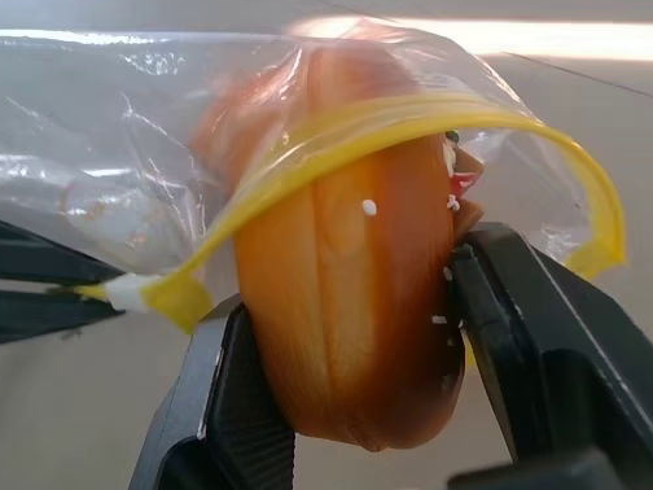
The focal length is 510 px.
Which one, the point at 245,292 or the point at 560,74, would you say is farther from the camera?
the point at 560,74

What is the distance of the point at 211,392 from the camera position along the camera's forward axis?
0.217 ft

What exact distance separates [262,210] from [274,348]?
0.020m

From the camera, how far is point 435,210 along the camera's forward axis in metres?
0.075

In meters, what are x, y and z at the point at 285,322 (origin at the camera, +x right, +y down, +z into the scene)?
(-0.006, 0.011, 0.074)

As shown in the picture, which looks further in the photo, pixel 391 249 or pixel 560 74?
pixel 560 74

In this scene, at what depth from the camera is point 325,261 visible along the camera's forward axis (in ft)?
0.229

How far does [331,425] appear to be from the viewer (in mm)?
74

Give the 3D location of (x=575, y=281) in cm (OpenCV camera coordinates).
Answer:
(3.3, 0.5, 6.8)

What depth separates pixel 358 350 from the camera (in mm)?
70

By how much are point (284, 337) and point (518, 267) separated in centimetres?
3.4

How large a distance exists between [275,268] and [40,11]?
270 mm

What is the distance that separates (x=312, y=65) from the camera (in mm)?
92

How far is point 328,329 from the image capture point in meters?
0.071

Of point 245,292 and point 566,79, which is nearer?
point 245,292

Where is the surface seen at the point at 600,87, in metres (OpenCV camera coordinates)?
(0.135, -0.078, 0.250)

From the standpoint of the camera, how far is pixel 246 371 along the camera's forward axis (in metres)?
0.073

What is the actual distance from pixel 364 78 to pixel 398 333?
43 millimetres

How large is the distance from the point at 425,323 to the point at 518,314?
0.047 ft

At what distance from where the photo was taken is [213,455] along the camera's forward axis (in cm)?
6.4
